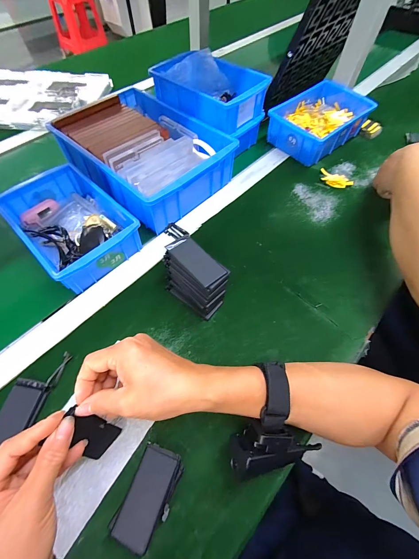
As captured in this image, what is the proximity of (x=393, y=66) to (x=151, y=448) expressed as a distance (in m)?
1.184

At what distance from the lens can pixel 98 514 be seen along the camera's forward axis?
0.817ft

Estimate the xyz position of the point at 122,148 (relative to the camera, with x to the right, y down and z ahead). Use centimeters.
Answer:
(-14.5, -21.8, 42.4)

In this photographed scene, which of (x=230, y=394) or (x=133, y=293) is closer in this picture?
(x=230, y=394)

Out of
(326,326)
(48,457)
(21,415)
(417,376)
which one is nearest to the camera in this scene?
(48,457)

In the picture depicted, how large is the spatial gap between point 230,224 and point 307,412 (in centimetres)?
30.4

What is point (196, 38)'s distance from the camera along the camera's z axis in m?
0.728

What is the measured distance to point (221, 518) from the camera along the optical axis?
248 millimetres

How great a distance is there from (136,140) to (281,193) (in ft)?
0.907

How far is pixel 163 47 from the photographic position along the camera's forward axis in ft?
3.615

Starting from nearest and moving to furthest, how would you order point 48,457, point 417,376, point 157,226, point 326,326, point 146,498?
point 48,457 → point 146,498 → point 326,326 → point 157,226 → point 417,376

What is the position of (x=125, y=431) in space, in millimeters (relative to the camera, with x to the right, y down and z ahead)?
(-94, 170, 285)

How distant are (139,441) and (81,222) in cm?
34.2

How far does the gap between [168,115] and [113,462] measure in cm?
56.4

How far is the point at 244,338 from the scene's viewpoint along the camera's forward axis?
343 millimetres

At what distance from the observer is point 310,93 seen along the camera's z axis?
1.861 feet

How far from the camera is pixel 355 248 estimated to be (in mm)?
412

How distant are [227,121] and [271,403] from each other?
1.457 ft

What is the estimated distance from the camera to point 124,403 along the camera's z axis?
0.213 m

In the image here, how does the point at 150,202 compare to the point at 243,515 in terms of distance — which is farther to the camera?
the point at 150,202

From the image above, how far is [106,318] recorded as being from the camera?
0.355 m

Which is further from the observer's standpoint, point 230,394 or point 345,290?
point 345,290

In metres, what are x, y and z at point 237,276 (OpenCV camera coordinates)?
(0.043, -0.005, 0.391)
